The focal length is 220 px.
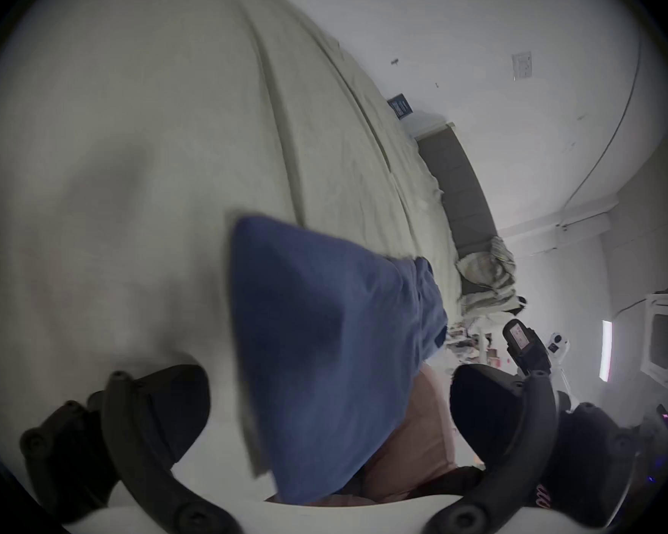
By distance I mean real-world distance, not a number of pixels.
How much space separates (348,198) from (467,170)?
46.72 inches

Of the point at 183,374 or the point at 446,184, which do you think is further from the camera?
the point at 446,184

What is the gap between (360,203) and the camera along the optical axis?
0.26 meters

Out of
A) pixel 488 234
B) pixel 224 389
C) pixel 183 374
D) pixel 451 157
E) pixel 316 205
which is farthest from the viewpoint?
pixel 451 157

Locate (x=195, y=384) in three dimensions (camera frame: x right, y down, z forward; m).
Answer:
(-0.052, 0.045, 0.063)

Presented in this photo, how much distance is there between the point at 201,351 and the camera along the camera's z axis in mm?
84

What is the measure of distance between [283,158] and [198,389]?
165mm

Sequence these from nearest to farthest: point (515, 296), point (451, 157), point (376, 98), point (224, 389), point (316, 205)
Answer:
1. point (224, 389)
2. point (316, 205)
3. point (376, 98)
4. point (515, 296)
5. point (451, 157)

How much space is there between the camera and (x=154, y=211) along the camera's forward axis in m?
0.07

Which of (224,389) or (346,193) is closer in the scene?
(224,389)

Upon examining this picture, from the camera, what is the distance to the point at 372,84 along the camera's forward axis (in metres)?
0.73

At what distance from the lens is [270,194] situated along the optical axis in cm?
14.1

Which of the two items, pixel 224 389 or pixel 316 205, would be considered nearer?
pixel 224 389

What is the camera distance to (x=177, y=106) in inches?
3.29

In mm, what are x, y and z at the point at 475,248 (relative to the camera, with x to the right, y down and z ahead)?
(729, -89, 962)

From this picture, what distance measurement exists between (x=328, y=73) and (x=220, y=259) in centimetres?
39.5

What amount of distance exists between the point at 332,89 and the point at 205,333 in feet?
1.26

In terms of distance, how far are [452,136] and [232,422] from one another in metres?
1.56

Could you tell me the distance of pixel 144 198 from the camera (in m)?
0.07

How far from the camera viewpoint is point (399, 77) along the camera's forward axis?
81.1 cm

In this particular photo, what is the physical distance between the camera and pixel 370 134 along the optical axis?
0.36 m

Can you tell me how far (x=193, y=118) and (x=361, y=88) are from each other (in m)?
0.58

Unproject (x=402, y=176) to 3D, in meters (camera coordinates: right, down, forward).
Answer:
(0.183, -0.240, 0.527)
